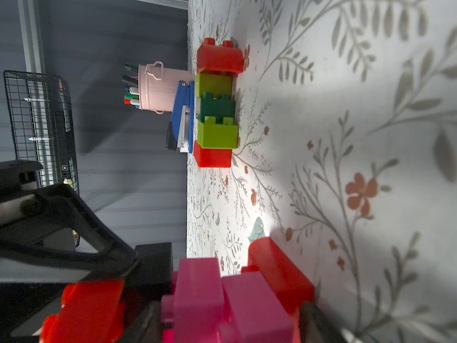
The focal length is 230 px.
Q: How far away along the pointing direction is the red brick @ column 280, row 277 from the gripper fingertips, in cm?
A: 1.4 cm.
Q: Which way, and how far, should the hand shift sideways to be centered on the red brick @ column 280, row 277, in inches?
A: Right by 0.8 in.
